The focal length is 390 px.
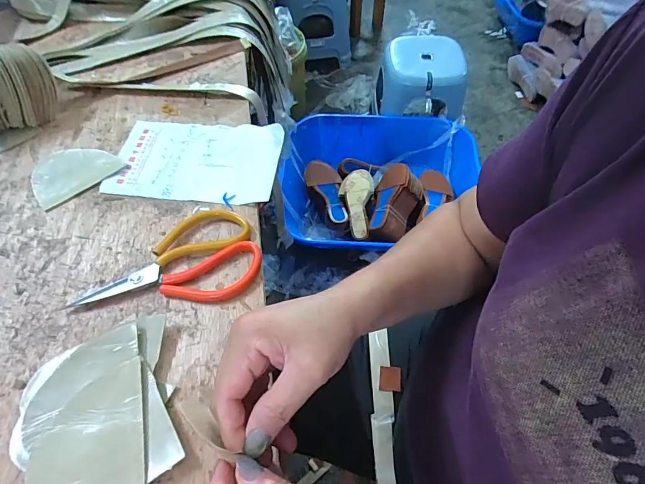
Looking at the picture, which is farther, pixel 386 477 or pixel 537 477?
pixel 386 477

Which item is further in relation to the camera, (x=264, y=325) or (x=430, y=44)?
(x=430, y=44)

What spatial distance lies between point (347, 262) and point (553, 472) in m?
1.006

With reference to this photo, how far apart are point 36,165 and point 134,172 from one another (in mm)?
128

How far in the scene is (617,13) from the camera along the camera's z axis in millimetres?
1325

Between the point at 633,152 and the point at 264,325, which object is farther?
the point at 264,325

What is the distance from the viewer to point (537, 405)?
195 millimetres

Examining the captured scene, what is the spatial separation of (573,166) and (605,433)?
136 millimetres

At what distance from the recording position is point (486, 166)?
32.5 cm

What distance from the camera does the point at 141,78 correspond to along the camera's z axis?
22.92 inches

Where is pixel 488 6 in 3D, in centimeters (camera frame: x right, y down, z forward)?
(79.5, -112.5, 185.0)

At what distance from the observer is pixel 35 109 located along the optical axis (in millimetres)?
519

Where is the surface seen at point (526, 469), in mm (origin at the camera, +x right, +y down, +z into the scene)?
(103, 115, 196)

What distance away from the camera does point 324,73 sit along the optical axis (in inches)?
66.41

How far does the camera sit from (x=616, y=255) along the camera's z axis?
18.0 cm

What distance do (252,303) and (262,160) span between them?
0.189 m

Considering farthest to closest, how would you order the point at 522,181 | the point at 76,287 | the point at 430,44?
the point at 430,44 → the point at 76,287 → the point at 522,181

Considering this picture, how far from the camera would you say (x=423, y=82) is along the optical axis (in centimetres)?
123.3

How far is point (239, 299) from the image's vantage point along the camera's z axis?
0.387 metres

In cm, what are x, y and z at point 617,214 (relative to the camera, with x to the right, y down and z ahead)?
(14.1, -1.3, 18.5)

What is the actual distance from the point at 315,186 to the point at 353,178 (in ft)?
0.401

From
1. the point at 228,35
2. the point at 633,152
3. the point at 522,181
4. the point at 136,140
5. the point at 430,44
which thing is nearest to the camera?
the point at 633,152

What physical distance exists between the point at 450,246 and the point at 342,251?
0.819 m
